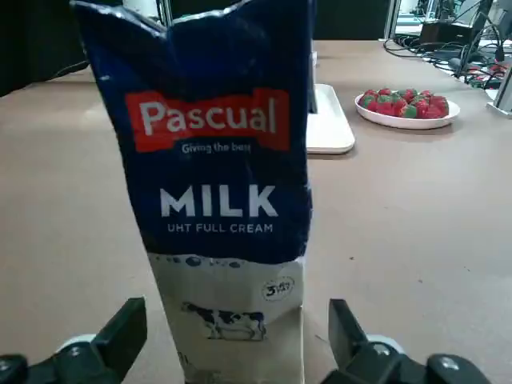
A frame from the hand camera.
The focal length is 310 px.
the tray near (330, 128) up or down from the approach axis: Up.
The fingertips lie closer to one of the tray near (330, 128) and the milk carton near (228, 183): the milk carton.
